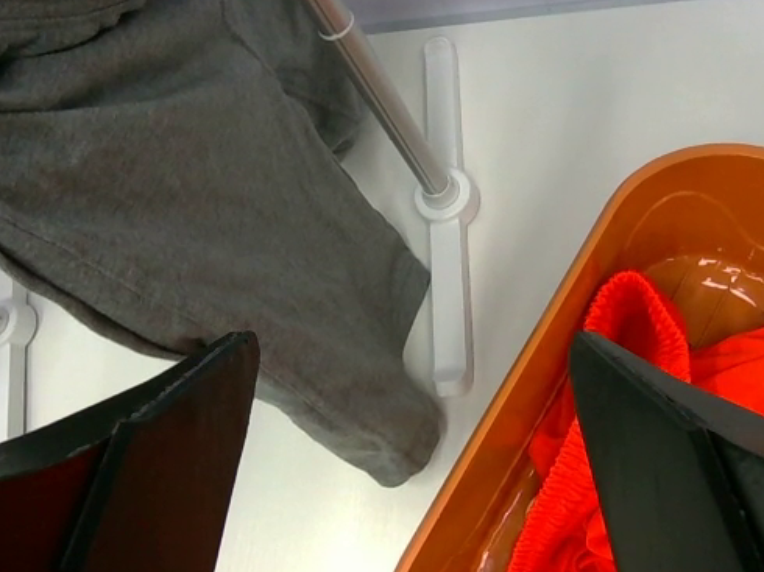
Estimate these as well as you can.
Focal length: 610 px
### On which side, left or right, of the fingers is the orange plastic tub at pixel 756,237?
That's right.

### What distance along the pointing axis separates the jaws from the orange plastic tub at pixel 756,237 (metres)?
About 0.210 m along the axis.

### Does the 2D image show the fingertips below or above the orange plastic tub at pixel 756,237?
In the 2D image, the fingertips are below the orange plastic tub at pixel 756,237.

